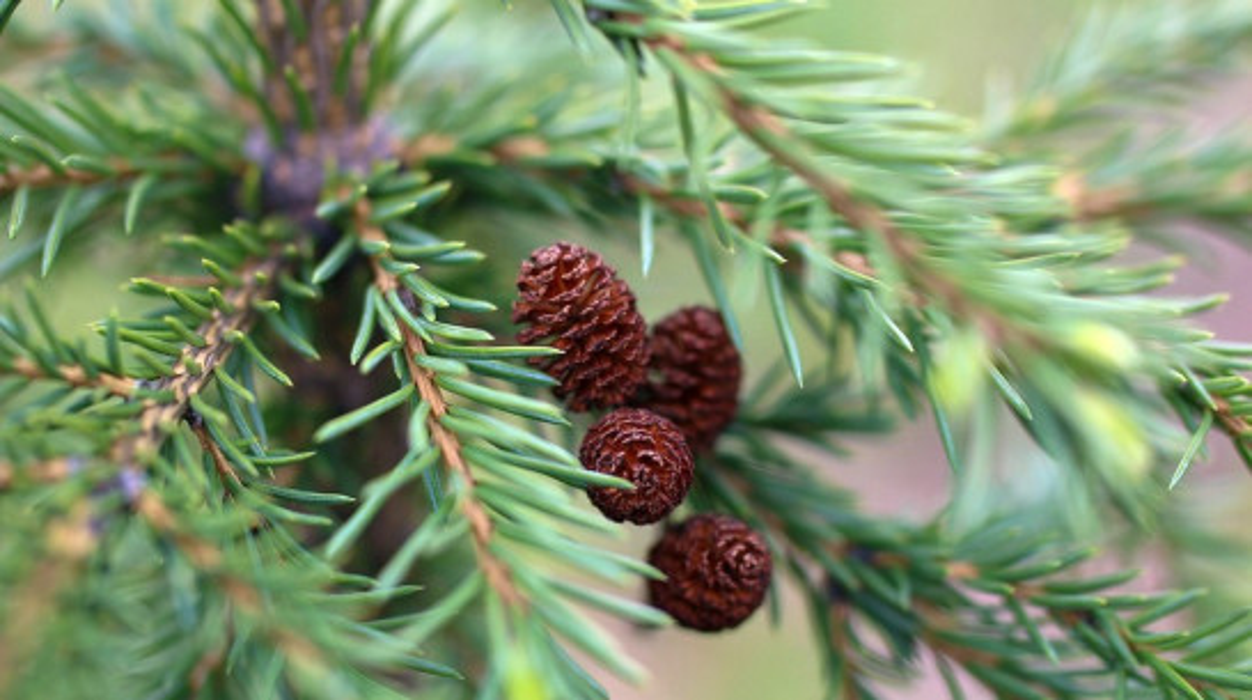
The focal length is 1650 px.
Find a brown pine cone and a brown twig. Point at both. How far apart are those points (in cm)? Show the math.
Brown pine cone: at (583, 327), depth: about 20.6 cm
Brown twig: at (443, 434), depth: about 18.8 cm
Offset across the image: about 2.0 cm
Depth offset = 20.6 - 18.8 = 1.8 cm
Distance = sqrt(offset across the image^2 + depth offset^2) = sqrt(2.0^2 + 1.8^2) = 2.7 cm
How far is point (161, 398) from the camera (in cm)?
18.6
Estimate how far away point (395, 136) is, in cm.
25.2
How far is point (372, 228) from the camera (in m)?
0.23
